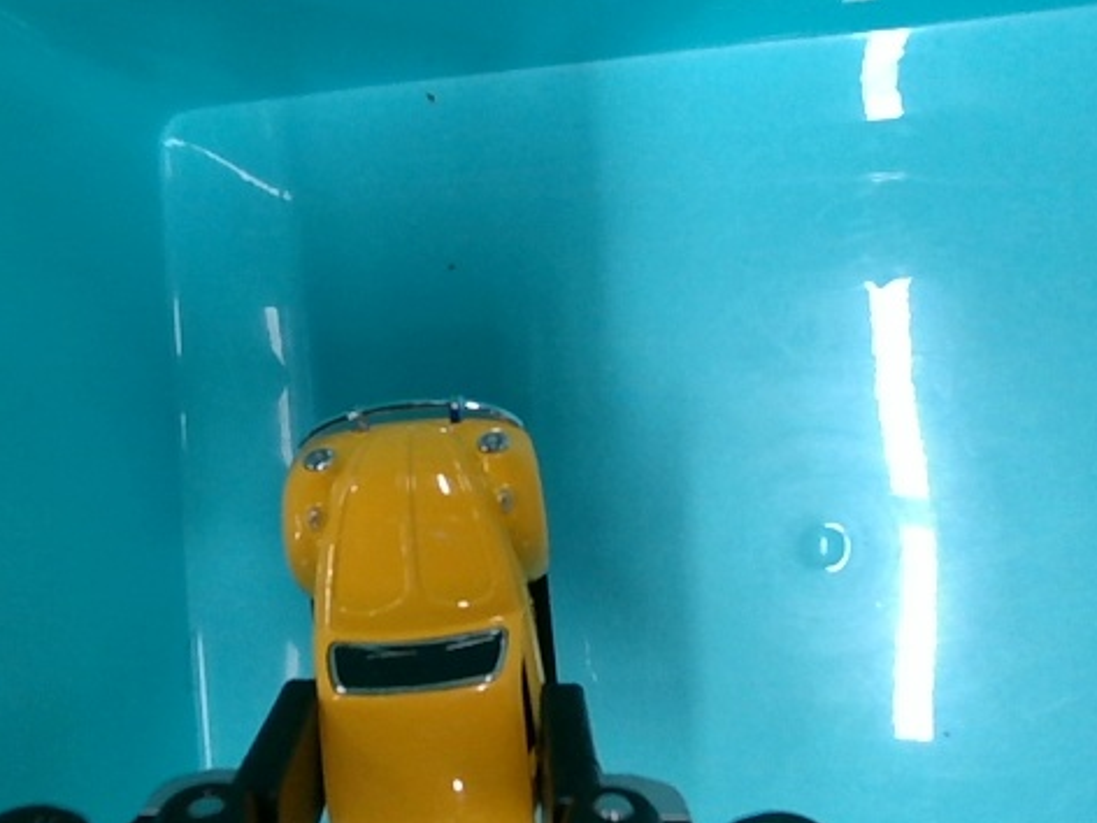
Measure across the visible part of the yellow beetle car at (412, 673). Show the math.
Real size ≈ 4.0 cm
Edge pixels: (317, 678), (549, 667)
Apparent size = √((549 - 317)² + (678 - 667)²) = 232 px
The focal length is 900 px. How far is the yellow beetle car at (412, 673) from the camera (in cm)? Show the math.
Depth = focal length × real size / apparent size = 900 × 4.0 / 232 = 15.5 cm
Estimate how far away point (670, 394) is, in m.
0.197
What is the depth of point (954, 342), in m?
0.187
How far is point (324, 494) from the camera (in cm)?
16.0
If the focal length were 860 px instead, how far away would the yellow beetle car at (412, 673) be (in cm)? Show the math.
Depth = focal length × real size / apparent size = 860 × 4.0 / 232 = 14.8 cm
